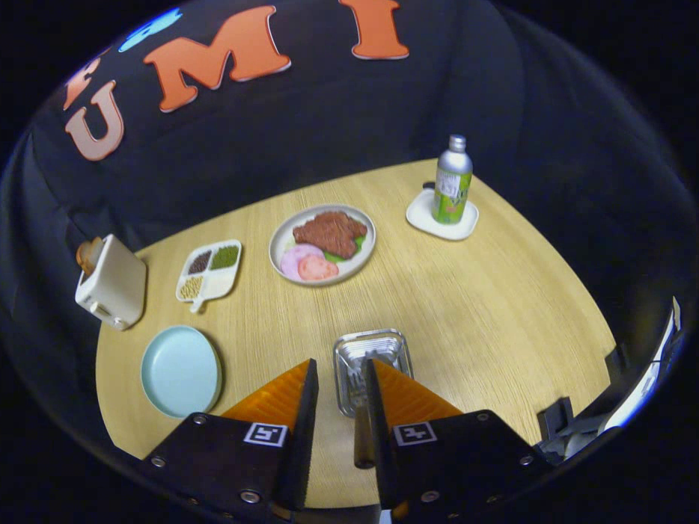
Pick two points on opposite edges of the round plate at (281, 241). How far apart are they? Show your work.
Physical size ≈ 20.8 cm
Opposite edges: (270, 258), (376, 232)
Size in the image = √((376 − 270)² + (258 − 232)²) = 109 px
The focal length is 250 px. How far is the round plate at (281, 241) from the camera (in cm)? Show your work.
Distance from the camera = focal length × physical size ÷ size in the image = 250 × 20.8 ÷ 109 = 47.7 cm
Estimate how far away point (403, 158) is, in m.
0.66
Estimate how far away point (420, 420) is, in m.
0.07
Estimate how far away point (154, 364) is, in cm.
33.5
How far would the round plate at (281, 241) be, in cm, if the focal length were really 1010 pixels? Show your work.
Distance from the camera = focal length × physical size ÷ size in the image = 1010 × 20.8 ÷ 109 = 192.7 cm
